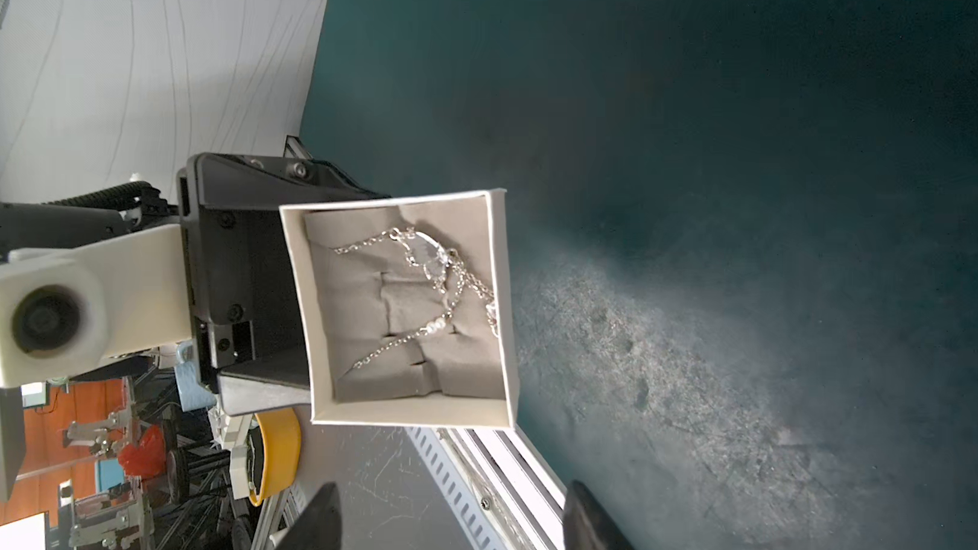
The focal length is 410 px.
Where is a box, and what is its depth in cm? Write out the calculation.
Pixel: (434, 410)
Edge pixels: (303, 324), (510, 308)
Size in the image = √((510 - 303)² + (324 - 308)²) = 208 px
Real size ≈ 7.4 cm
Distance from the camera = focal length · real size / size in the image = 410 · 7.4 / 208 = 14.6 cm
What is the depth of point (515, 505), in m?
0.352
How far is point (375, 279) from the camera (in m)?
0.146
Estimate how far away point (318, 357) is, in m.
0.147
